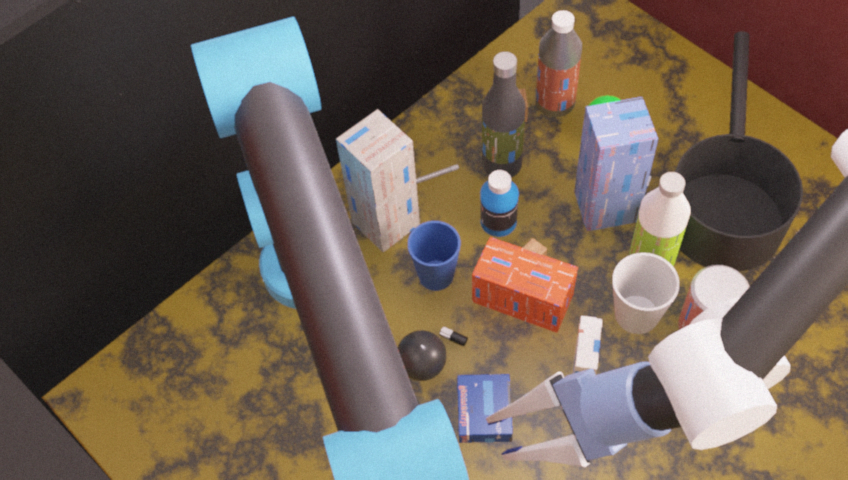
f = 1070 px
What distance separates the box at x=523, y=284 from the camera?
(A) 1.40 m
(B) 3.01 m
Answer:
(A)
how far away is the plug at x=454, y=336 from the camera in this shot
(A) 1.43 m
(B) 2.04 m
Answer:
(A)
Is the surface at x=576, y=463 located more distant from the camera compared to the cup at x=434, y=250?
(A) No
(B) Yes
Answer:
(A)
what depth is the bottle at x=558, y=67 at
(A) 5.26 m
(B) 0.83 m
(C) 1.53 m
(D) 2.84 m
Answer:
(C)
